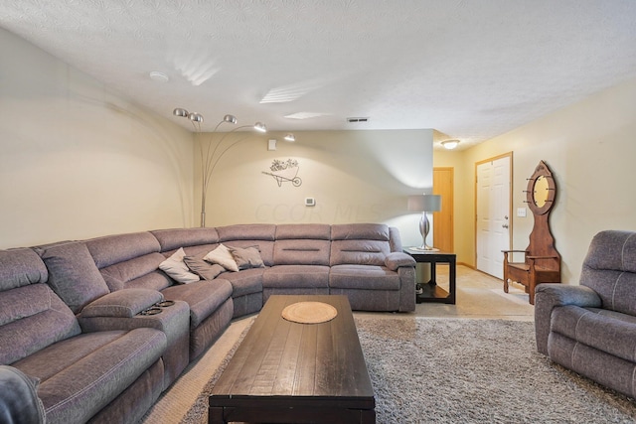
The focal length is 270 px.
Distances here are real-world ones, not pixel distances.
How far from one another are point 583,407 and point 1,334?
3.19 metres

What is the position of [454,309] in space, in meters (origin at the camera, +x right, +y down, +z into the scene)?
(1.63, 1.16, 3.24)

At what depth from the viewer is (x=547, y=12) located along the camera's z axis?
5.51ft

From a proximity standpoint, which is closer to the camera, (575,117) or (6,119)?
(6,119)

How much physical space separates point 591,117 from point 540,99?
552mm

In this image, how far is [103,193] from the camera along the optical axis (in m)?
2.70

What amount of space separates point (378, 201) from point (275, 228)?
164 cm

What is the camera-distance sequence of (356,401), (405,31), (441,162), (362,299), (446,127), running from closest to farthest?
(356,401) → (405,31) → (362,299) → (446,127) → (441,162)

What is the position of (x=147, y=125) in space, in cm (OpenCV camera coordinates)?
(-208, -106, 333)

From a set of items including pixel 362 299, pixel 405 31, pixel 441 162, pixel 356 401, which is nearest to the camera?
pixel 356 401

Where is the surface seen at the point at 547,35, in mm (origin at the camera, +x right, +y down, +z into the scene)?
(1593, -1230, 1895)

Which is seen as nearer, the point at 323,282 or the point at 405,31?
the point at 405,31

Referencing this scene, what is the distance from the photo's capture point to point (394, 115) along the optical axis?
11.7ft

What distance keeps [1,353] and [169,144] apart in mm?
3008

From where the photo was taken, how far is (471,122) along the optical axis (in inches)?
151

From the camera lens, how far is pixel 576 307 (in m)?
1.98

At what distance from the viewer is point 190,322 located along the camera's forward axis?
2088mm

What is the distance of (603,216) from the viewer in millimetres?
2857

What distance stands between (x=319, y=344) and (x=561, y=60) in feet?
9.45

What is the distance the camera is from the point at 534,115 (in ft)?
11.8

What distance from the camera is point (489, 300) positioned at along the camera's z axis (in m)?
3.55

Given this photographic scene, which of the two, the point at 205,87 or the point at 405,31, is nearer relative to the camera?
the point at 405,31

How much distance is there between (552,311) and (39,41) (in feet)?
14.0
